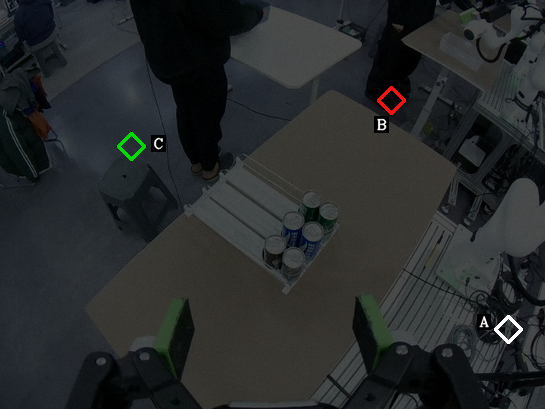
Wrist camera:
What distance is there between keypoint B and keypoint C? 2.15 m
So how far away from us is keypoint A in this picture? 0.82 m
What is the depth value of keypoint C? 2.15 m
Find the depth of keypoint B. 2.37 m
